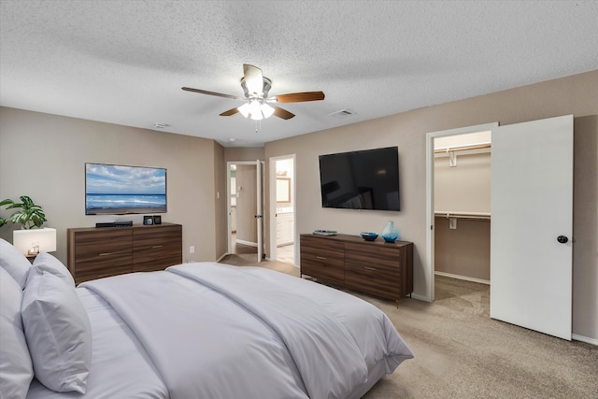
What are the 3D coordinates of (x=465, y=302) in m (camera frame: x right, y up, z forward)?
(2.02, -1.24, 3.48)

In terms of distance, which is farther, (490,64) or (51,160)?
(51,160)

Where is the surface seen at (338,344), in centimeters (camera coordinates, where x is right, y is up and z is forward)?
(21, -78, 154)

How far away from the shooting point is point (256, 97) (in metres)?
2.56

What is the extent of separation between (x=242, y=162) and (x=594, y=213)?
533cm

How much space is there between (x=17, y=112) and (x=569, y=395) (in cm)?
596

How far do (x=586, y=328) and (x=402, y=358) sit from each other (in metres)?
1.96

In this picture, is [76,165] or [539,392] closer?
[539,392]

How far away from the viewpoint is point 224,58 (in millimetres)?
2273

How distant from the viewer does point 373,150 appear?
3994mm

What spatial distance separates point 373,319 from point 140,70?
2709 millimetres

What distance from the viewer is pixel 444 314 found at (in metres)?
3.14

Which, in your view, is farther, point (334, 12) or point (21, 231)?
point (21, 231)

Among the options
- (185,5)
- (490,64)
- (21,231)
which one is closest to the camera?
(185,5)

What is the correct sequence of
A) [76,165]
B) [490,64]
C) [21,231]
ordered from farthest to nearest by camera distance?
[76,165] > [21,231] > [490,64]

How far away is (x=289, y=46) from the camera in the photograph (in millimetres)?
2119

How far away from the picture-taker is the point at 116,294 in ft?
5.86

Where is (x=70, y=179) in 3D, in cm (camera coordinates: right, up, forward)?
(-312, 27, 393)

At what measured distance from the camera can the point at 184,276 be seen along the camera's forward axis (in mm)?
2312

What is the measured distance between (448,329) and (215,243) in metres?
4.03

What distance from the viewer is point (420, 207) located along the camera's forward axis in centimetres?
360

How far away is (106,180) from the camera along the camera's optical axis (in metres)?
4.22

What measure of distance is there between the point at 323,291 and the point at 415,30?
190 centimetres
